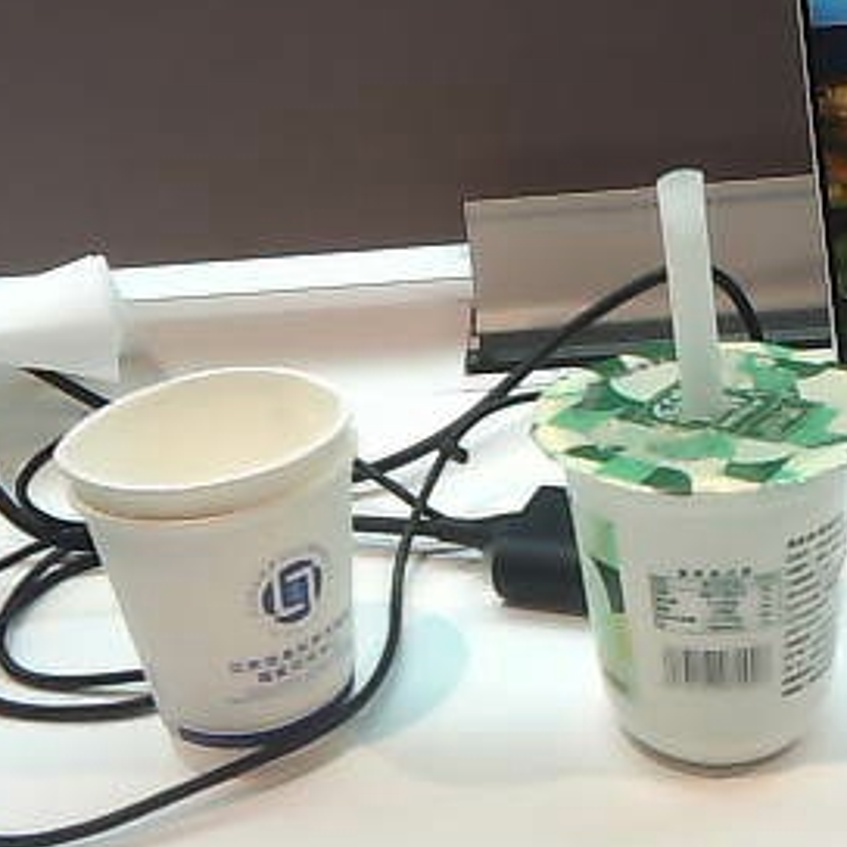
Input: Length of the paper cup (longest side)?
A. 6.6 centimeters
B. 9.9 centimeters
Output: B
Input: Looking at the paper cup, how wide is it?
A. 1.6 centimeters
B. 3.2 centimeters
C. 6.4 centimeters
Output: C
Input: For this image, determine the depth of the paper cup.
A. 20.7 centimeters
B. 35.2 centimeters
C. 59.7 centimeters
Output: B
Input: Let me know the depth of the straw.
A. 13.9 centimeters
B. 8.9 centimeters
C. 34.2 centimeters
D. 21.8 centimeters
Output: C
